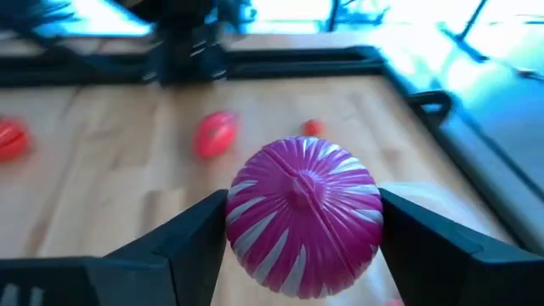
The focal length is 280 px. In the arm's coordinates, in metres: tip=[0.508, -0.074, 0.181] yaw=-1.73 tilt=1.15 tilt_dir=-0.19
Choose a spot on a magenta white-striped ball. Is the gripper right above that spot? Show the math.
Magenta white-striped ball: pixel (304, 220)
Spot straight below the gripper: (305, 202)
Offset right in the image ≈ -0.005 m
Offset up in the image ≈ -0.021 m
Image right, in the arm's axes = (cos(yaw), sin(yaw)) = (cos(-1.73), sin(-1.73)) = (-0.159, -0.987)
Image up, in the arm's axes = (-sin(yaw), cos(yaw)) = (0.987, -0.159)
Move = offset right * image right + offset up * image up = -0.005 * (-0.159, -0.987) + (-0.021) * (0.987, -0.159) = (-0.020, 0.008) m
New position = tip + move = (0.508, -0.074) + (-0.020, 0.008) = (0.488, -0.066) m
Distance to move = sqrt((-0.020)^2 + 0.008^2) = 0.022 m
Lined up (within 0.02 m)? 0.022 >= 0.02, so no
